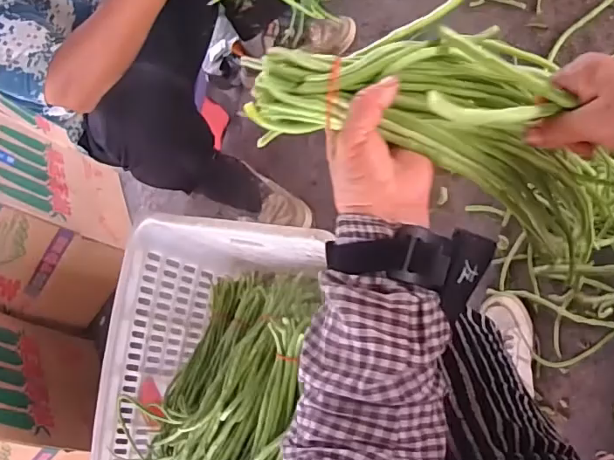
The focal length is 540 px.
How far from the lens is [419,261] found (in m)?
0.33

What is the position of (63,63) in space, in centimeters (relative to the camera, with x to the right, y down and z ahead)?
(-34.3, -20.3, 65.4)

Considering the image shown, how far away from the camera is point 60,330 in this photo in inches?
51.38

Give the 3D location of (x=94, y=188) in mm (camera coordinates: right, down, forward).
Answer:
(-565, -85, 1332)

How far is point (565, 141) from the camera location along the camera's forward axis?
12.56 inches

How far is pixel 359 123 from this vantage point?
0.34 m

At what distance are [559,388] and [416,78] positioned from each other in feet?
1.72

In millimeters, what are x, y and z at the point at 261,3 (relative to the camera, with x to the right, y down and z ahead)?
(-108, -448, 1021)

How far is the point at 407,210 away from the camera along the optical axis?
1.135 feet

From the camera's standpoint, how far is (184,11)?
867mm

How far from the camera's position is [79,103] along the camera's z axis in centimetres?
69.5

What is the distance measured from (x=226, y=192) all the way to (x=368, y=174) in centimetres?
57.6

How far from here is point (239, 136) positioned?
1.20 meters

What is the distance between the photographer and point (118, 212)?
1334 millimetres
